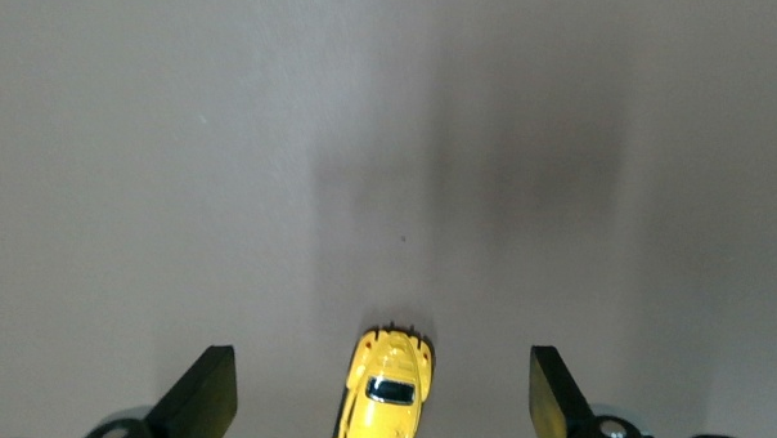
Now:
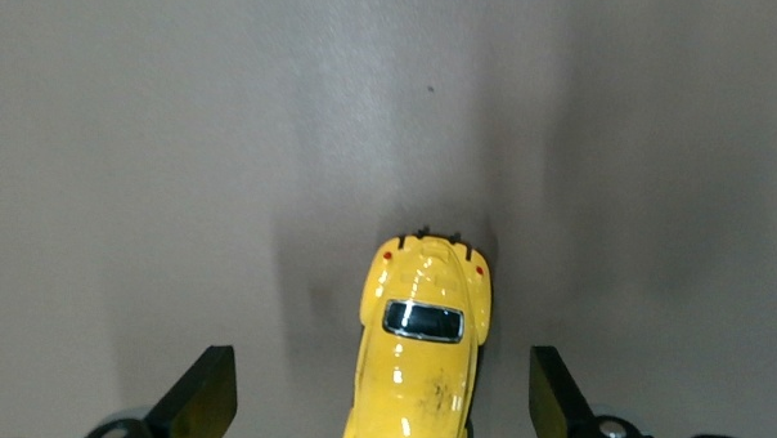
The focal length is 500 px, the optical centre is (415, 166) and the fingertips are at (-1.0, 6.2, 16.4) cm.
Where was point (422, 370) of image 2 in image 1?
[388, 422]
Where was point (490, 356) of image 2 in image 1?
[428, 411]
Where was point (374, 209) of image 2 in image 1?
[359, 309]
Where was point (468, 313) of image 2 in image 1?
[418, 385]
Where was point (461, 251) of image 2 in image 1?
[414, 343]
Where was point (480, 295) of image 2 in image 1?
[425, 373]
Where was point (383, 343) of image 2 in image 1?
[364, 403]
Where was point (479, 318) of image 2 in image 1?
[423, 388]
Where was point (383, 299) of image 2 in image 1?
[365, 375]
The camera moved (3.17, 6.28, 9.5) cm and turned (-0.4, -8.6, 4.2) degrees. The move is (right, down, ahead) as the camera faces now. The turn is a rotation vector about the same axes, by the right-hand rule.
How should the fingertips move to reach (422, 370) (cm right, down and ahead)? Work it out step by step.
In image 1: (388, 422)
Lens distortion: small
With the camera's turn undone = (388, 422) rotated by (0.4, 8.6, -4.2) degrees = (482, 418)
Shift in x = 482 - 422 = 60 px
Pixels from centre = 482 - 415 = 67 px
Depth = (focal length * move right - pixels from centre * move ahead) / shift = (500 * 3.17 - 67 * 9.5) / 60 = (1585 - 636.5) / 60 = 948.5 / 60 = 15.8 cm
Right of the camera = (x - centre x) * depth / focal length = (422 - 415) * 15.8 / 500 = 0.2 cm
Down from the camera = (y - centre y) * depth / focal length = (370 - 166) * 15.8 / 500 = 6.4 cm
From the fingertips = (right, down, depth) - fingertips = (0.2, 6.4, 15.8) - (-1.0, 6.2, 16.4) = (1.2, 0.2, -0.6) cm
Between the fingers? yes
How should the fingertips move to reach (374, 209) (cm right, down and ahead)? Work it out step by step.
In image 1: (359, 309)
Lens distortion: small
With the camera's turn undone = (359, 309) rotated by (0.4, 8.6, -4.2) degrees = (445, 306)
Shift in y = 306 - 209 = 97 px
Pixels from centre = 306 - 166 = 140 px
Depth = (focal length * move down - pixels from centre * move ahead) / shift = (500 * 6.28 - 140 * 9.5) / 97 = (3140 - 1330) / 97 = 1810 / 97 = 18.7 cm
Right of the camera = (x - centre x) * depth / focal length = (374 - 415) * 18.7 / 500 = -1.5 cm
Down from the camera = (y - centre y) * depth / focal length = (209 - 166) * 18.7 / 500 = 1.6 cm
From the fingertips = (right, down, depth) - fingertips = (-1.5, 1.6, 18.7) - (-1.0, 6.2, 16.4) = (-0.5, -4.6, 2.3) cm
Between the fingers? no
